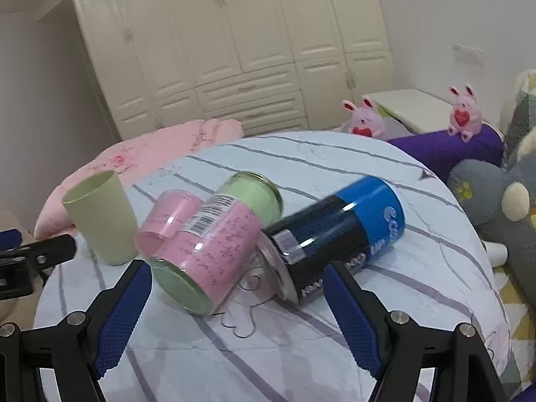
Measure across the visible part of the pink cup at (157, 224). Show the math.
Actual span ~ 8.1 cm
Edge pixels: (136, 247), (188, 192)
Span in the image = sqrt((188 - 136)**2 + (247 - 192)**2) = 76 px
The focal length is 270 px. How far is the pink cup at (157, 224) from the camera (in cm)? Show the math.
Depth = focal length * actual span / span in the image = 270 * 8.1 / 76 = 28.8 cm
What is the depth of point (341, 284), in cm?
9.4
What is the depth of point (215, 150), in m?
0.54
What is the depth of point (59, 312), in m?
0.24
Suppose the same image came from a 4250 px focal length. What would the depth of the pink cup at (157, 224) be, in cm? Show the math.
Depth = focal length * actual span / span in the image = 4250 * 8.1 / 76 = 453.0 cm
